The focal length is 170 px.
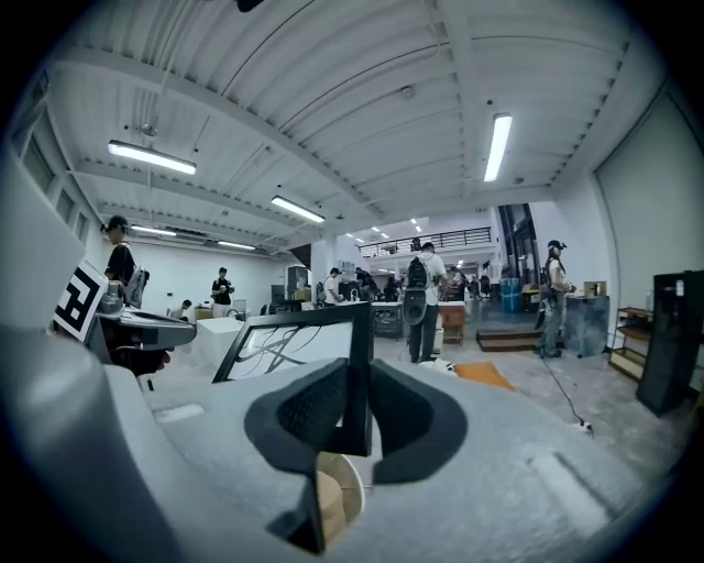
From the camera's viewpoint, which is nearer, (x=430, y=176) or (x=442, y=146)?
(x=442, y=146)

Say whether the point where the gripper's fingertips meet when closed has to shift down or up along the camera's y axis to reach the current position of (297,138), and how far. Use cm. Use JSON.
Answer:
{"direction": "up", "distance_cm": 172.7}

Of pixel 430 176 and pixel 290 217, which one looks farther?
pixel 290 217

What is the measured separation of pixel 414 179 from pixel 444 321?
263.1cm

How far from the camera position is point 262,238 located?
4.87 meters

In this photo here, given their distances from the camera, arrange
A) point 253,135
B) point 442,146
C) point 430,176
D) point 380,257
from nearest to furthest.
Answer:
point 253,135
point 442,146
point 430,176
point 380,257

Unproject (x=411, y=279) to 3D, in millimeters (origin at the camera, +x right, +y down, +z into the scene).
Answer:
(721, 38, 2084)

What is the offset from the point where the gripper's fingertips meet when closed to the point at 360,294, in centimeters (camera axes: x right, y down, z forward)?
(12.5, 40.4, 429.0)

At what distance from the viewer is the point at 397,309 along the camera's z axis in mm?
3546

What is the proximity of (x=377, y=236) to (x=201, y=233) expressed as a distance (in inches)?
212.85

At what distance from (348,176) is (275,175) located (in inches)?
45.93

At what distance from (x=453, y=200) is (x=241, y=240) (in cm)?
582.1

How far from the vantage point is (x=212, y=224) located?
3.59 m

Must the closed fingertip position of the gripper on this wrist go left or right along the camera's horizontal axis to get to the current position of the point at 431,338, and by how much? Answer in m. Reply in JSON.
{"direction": "right", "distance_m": 1.044}

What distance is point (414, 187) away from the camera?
107.84 inches

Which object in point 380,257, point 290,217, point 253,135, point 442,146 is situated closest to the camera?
point 253,135

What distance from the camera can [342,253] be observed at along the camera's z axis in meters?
4.79

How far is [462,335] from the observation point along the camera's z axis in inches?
108.27

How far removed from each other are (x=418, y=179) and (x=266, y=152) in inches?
94.36

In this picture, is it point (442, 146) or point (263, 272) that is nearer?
point (442, 146)

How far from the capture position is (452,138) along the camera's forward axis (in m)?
1.57

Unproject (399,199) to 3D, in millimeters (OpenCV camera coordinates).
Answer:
(923, -1625, 3269)

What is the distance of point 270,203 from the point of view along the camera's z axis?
3.12 meters

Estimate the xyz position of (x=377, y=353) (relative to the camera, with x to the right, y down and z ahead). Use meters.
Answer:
(0.388, 1.351, 2.776)

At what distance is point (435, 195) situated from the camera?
3.02m

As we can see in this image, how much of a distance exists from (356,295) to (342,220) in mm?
2016

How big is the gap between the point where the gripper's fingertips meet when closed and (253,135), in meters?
2.23
